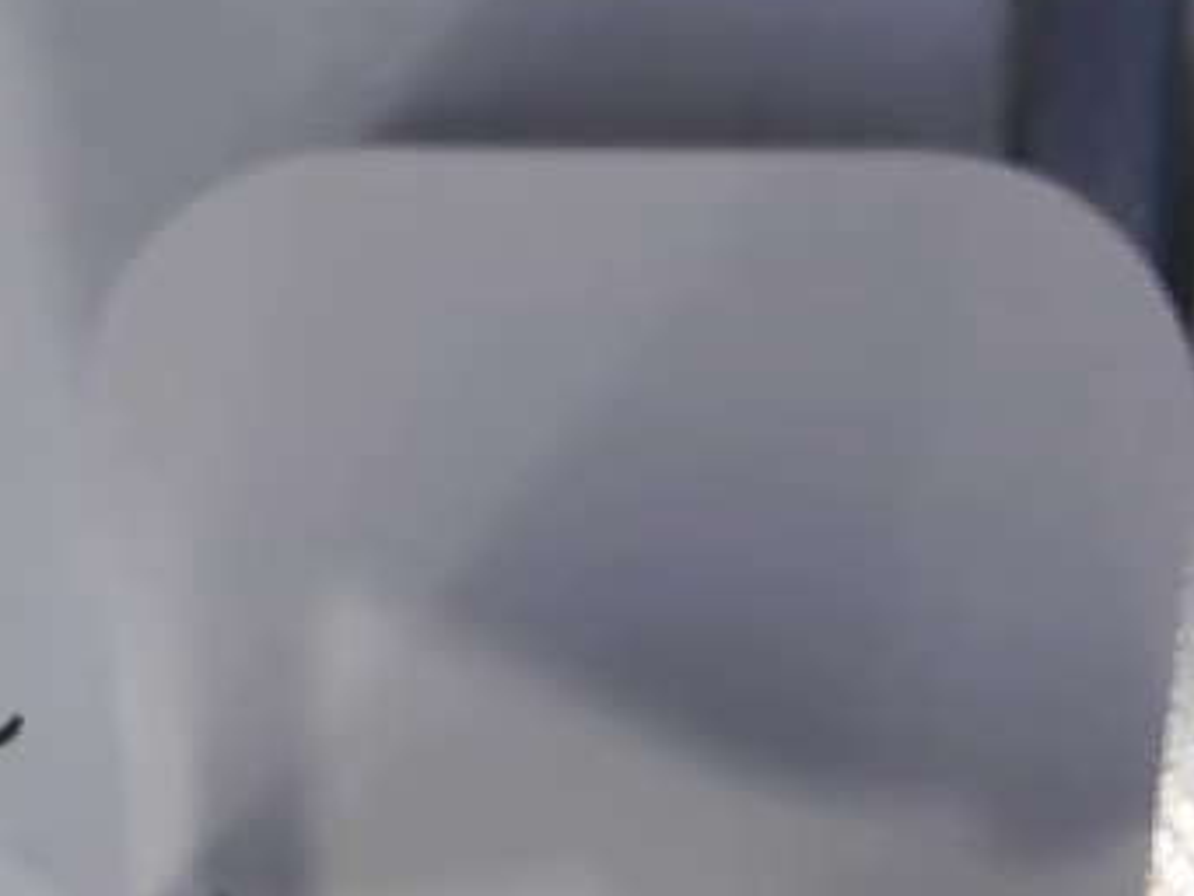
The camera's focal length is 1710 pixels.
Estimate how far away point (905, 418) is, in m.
0.093
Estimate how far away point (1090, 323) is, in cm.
9.1
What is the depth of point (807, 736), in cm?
10.0
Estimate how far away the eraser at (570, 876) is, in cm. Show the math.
Physical span ≈ 5.9 cm
Endpoints: (166, 876), (1139, 876)
Span in pixels = 1139 − 166 = 973 px
Distance = focal length × physical span / span in pixels = 1710 × 5.9 / 973 = 10.4 cm
